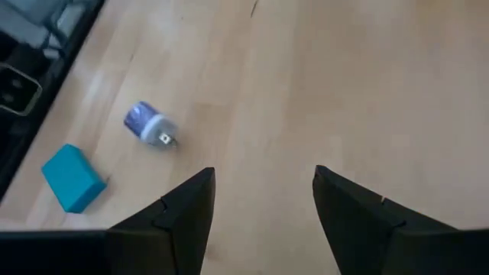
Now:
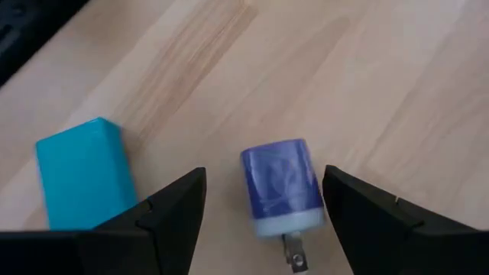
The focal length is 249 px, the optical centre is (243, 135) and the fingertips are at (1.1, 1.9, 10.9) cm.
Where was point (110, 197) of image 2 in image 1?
[86, 182]
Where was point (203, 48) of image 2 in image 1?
[105, 103]
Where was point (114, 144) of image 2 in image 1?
[78, 157]
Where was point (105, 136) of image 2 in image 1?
[73, 153]
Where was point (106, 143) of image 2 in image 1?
[74, 157]
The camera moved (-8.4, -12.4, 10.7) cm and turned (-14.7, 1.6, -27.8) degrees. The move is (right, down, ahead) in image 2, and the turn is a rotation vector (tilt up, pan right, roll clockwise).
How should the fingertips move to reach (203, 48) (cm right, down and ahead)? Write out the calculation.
Same point in image 1: (105, 103)
Lens distortion: small
Corrected for the turn = (105, 103) rotated by (14.7, -1.6, 27.8) degrees = (132, -37)
Parallax in y = -37 - 48 = -85 px
Pixels from centre = -37 - 135 = -172 px
Depth = (focal length * move down - pixels from centre * move ahead) / parallax = (249 * (-12.4) - (-172) * 10.7) / (-85) = (-3087.6 - (-1840.4)) / (-85) = -1247.2 / (-85) = 14.7 cm
Right of the camera = (x - centre x) * depth / focal length = (203 - 243) * 14.7 / 249 = -2.4 cm
Down from the camera = (y - centre y) * depth / focal length = (48 - 135) * 14.7 / 249 = -5.1 cm
Offset = (right, down, depth) - fingertips = (-2.4, -5.1, 14.7) - (1.1, 1.9, 10.9) = (-3.5, -7.0, 3.8) cm
Would closing now pinch that exact spot? no
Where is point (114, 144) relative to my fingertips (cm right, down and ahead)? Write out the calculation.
Same point in image 1: (78, 157)
Lens distortion: small
Corrected for the turn = (78, 157) rotated by (14.7, -1.6, 27.8) degrees = (84, 7)
Parallax in y = 7 - 144 = -137 px
Pixels from centre = 7 - 135 = -128 px
Depth = (focal length * move down - pixels from centre * move ahead) / parallax = (249 * (-12.4) - (-128) * 10.7) / (-137) = (-3087.6 - (-1369.6)) / (-137) = -1718 / (-137) = 12.5 cm
Right of the camera = (x - centre x) * depth / focal length = (114 - 243) * 12.5 / 249 = -6.5 cm
Down from the camera = (y - centre y) * depth / focal length = (144 - 135) * 12.5 / 249 = 0.5 cm
Offset = (right, down, depth) - fingertips = (-6.5, 0.5, 12.5) - (1.1, 1.9, 10.9) = (-7.6, -1.4, 1.6) cm
Would closing now pinch that exact spot? no
